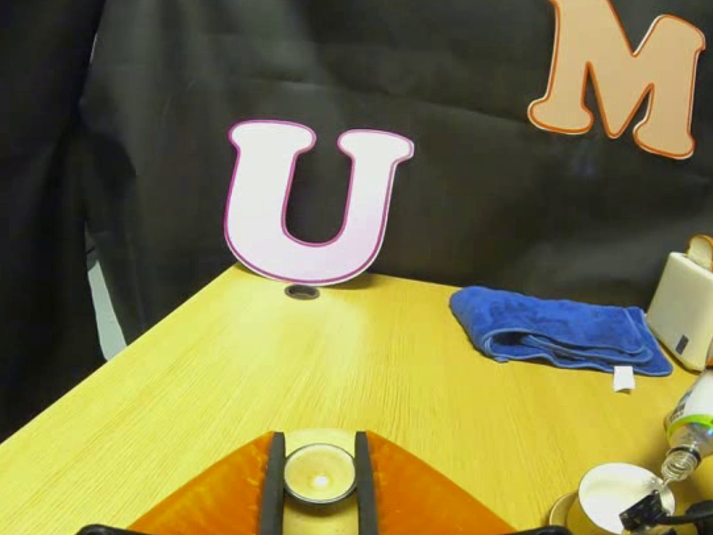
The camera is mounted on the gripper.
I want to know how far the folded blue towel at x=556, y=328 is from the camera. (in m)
0.541
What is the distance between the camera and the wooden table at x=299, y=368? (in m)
0.427
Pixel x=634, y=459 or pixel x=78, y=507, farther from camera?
pixel x=634, y=459
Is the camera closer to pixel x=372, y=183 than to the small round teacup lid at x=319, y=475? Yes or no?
No.
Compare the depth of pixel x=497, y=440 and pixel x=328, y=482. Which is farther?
pixel x=497, y=440
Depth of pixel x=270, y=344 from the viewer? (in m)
0.465
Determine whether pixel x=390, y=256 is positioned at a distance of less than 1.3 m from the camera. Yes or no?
Yes.
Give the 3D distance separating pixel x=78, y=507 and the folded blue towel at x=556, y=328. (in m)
0.585
